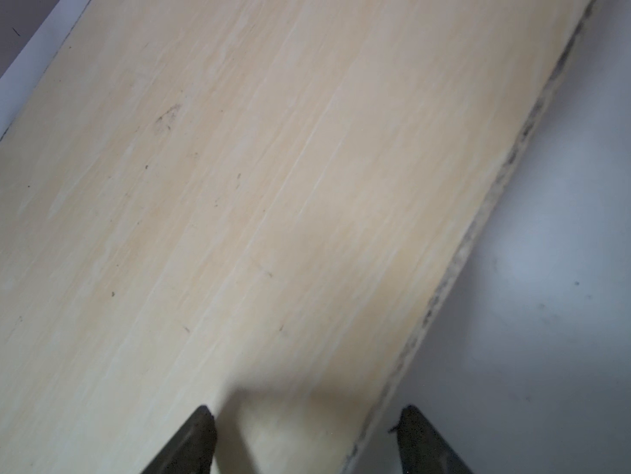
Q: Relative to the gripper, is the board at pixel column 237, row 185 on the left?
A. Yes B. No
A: A
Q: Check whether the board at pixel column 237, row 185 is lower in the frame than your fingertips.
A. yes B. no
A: B
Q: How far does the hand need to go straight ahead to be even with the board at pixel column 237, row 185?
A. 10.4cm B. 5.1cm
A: B
